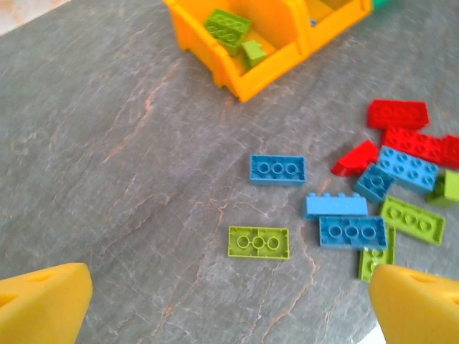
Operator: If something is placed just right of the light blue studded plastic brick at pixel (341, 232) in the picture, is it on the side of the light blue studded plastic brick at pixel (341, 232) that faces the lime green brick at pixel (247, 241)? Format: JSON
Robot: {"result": "no"}
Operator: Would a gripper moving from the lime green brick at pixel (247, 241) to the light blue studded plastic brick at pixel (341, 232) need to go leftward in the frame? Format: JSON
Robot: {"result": "no"}
